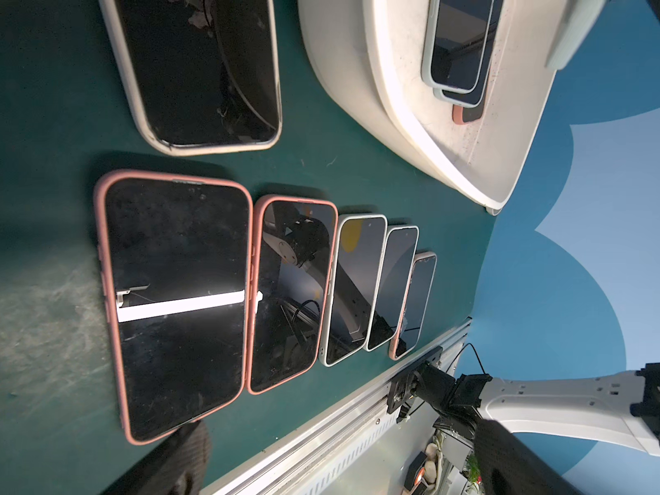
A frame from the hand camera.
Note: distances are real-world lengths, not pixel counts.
Query: Point column 463, row 303 is how far from point column 625, row 185? Say it as you would aloud.
Result: Thirty-eight centimetres
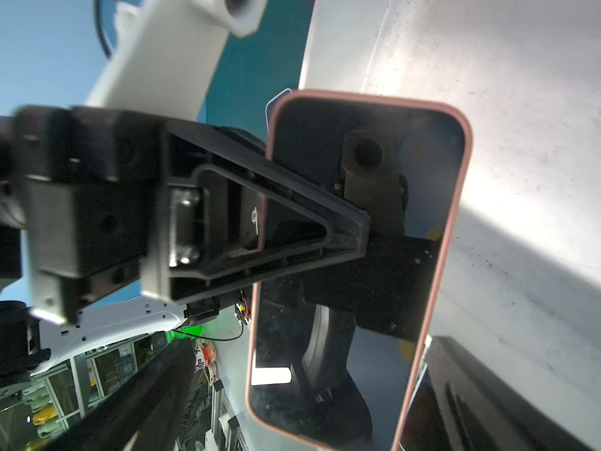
Query: Point column 120, row 134 is how far from point column 379, row 373? Say it as you would aloud.
Result: Thirteen centimetres
